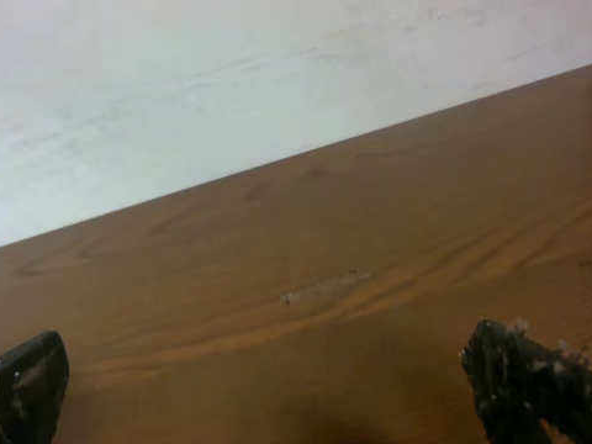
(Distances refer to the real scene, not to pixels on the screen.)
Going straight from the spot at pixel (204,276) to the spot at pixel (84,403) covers 16 cm.
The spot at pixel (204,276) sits 41 cm from the camera.
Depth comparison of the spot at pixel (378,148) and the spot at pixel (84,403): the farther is the spot at pixel (378,148).
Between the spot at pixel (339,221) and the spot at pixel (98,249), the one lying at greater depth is the spot at pixel (98,249).
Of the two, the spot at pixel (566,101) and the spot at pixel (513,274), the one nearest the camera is the spot at pixel (513,274).
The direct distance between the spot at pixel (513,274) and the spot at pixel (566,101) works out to 35 cm.
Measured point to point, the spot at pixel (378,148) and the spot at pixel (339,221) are 17 cm apart.
